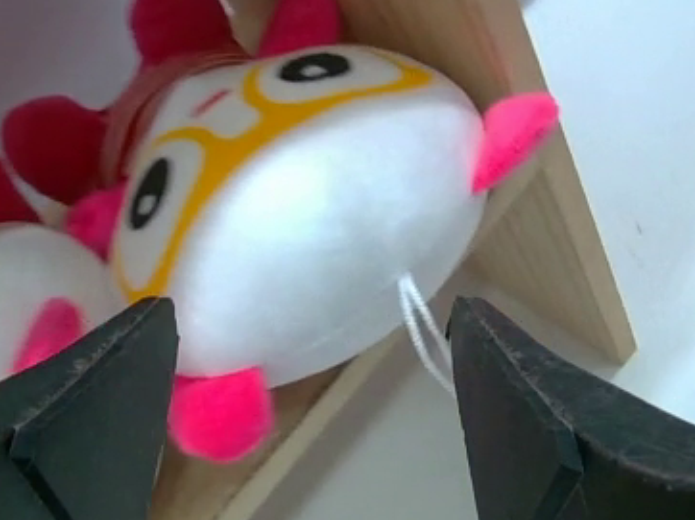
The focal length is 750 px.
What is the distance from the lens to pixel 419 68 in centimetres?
22.8

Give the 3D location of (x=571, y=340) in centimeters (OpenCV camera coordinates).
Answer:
(13.1, 4.7, 44.5)

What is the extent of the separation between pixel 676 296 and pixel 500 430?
0.369 metres

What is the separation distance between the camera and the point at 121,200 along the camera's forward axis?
9.13 inches

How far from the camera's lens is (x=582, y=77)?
53.5cm

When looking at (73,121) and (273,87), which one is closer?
(273,87)

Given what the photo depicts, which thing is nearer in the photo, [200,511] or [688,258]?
[200,511]

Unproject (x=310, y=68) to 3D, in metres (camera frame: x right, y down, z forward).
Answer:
(-0.011, -0.055, 0.214)

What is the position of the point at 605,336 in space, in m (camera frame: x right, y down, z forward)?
(0.137, 0.040, 0.400)

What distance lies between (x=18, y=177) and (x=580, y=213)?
0.219m

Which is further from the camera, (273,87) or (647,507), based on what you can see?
(273,87)

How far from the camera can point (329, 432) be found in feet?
1.592

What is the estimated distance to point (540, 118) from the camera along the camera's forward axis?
0.700ft

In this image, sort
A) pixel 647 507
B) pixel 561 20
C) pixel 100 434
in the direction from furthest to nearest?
1. pixel 561 20
2. pixel 100 434
3. pixel 647 507

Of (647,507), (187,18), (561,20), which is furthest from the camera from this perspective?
(561,20)

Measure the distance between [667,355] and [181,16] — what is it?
0.311 meters

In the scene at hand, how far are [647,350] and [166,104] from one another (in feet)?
1.017

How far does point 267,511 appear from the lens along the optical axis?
0.477 meters

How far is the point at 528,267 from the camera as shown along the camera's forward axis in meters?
0.393

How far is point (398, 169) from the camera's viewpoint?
196 millimetres

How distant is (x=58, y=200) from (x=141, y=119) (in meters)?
0.050

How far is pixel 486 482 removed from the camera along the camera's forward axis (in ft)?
0.369

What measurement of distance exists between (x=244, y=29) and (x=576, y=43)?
0.309 m
